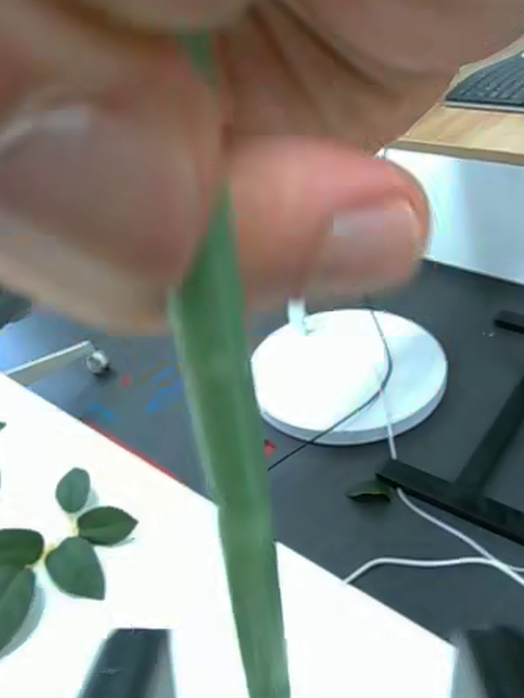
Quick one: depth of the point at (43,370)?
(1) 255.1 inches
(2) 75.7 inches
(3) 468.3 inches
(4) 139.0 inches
(2) 75.7 inches

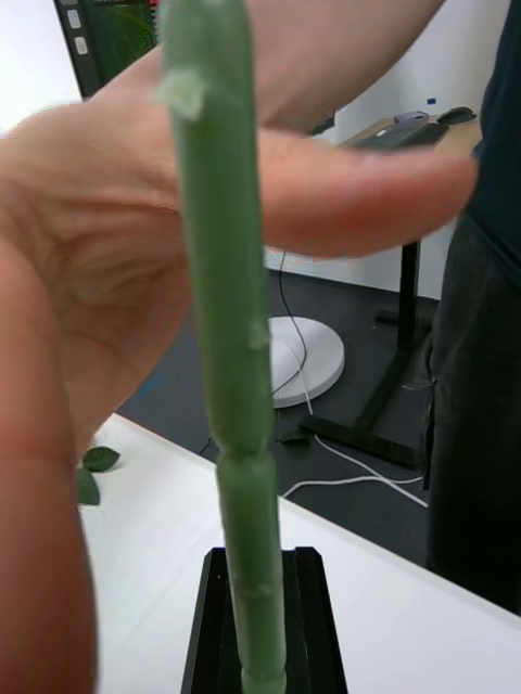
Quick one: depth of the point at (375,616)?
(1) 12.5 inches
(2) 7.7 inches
(1) 12.5 inches

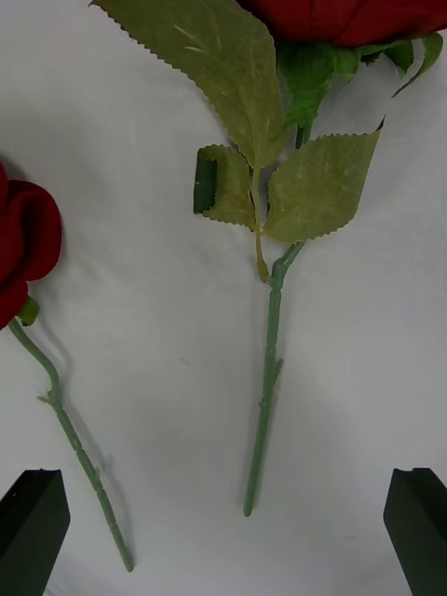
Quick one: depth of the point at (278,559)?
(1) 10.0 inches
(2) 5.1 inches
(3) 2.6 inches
(1) 10.0 inches

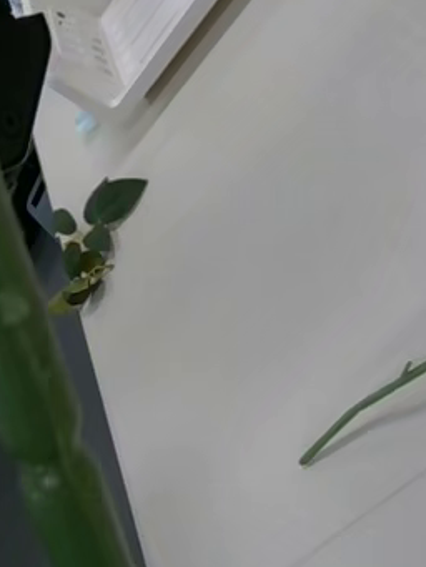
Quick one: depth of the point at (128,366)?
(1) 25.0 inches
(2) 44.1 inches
(1) 25.0 inches

